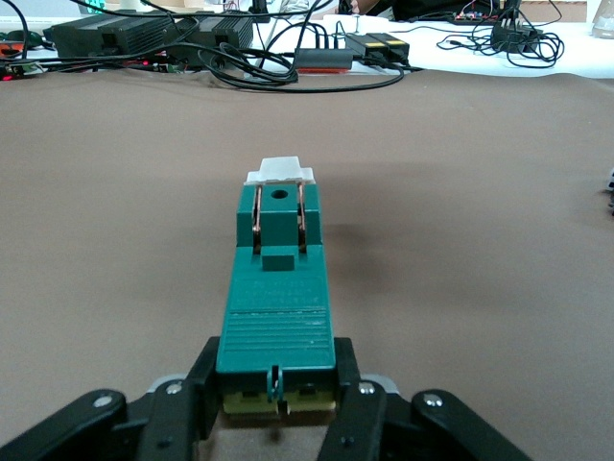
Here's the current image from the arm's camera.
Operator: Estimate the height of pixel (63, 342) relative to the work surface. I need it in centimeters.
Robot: 0 centimeters
